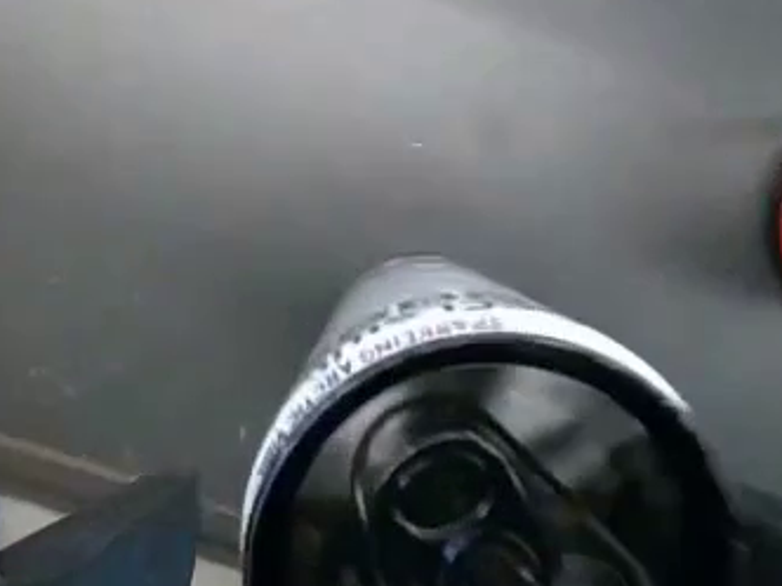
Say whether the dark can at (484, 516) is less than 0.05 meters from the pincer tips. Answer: yes
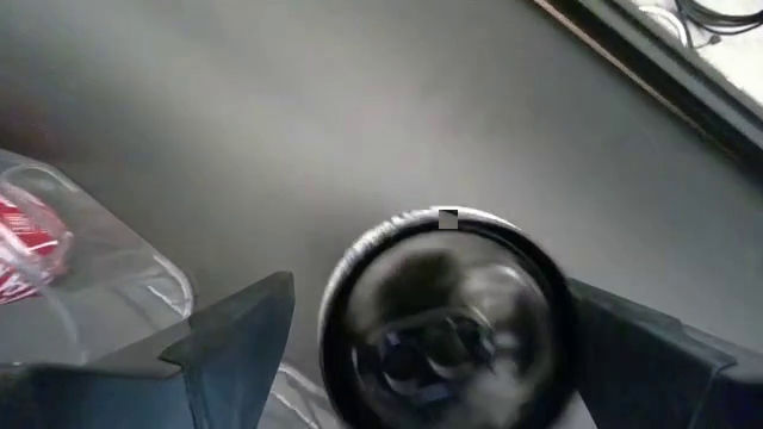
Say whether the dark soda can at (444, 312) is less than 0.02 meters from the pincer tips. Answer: no
